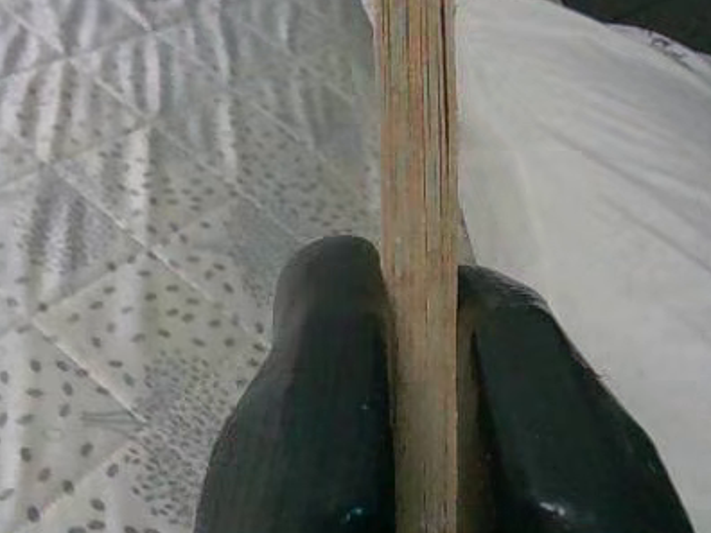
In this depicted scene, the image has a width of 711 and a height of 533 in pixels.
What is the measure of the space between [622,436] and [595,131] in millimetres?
544

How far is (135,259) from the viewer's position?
0.507 meters

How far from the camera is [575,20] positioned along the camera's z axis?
2.234 feet

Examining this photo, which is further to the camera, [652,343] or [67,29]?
[67,29]

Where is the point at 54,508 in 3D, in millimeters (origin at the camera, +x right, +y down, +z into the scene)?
(-158, 128, 391)

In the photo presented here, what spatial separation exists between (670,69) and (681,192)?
0.566 feet

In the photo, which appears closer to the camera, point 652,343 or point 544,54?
point 652,343

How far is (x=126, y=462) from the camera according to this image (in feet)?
1.373

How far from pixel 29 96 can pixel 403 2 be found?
1.797 feet

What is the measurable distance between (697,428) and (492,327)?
408 mm

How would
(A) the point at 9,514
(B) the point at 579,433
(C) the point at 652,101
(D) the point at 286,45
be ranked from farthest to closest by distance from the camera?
(D) the point at 286,45 → (C) the point at 652,101 → (A) the point at 9,514 → (B) the point at 579,433

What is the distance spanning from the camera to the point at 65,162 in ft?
1.765

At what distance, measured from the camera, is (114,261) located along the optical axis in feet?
1.637

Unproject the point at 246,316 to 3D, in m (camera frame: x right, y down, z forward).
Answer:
(-0.075, 0.035, 0.511)

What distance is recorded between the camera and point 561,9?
693mm

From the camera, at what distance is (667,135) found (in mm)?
566

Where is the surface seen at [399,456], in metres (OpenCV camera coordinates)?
(0.005, 0.020, 0.079)

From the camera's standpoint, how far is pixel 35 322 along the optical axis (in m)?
0.452

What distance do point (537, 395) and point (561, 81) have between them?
0.601 m

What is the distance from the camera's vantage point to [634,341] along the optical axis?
1.519 feet

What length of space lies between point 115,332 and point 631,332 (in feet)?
1.076

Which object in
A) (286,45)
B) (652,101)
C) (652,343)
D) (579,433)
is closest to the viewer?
(579,433)

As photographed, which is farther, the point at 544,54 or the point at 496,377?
the point at 544,54
